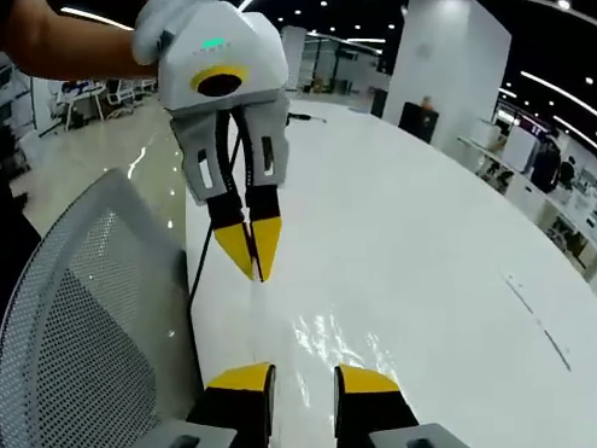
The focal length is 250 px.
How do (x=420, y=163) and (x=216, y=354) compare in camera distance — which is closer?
(x=216, y=354)

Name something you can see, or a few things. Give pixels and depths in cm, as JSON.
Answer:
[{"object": "table", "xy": [446, 248], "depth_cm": 46.4}, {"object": "bag", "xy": [320, 337], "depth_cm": 27.4}]

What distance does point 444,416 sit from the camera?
194 mm

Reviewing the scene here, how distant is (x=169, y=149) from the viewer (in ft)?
9.163

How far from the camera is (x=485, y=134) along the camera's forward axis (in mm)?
1809

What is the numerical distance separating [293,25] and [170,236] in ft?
20.264

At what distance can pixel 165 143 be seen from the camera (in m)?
2.951

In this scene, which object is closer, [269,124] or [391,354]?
[269,124]

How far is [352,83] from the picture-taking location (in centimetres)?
498.3

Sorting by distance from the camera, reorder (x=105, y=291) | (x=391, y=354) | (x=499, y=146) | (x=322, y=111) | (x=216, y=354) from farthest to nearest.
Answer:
(x=499, y=146), (x=322, y=111), (x=391, y=354), (x=216, y=354), (x=105, y=291)

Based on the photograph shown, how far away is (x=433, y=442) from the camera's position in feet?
0.127

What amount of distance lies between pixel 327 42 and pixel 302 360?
6.192 m

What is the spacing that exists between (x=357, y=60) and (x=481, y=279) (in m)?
5.763

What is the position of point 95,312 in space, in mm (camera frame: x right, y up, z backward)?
(-183, -75, -166)

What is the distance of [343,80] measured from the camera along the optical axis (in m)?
5.090

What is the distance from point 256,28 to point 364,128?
1.239 m

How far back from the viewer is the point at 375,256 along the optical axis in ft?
1.336

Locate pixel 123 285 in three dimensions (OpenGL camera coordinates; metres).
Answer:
(-0.184, -0.061, -0.217)
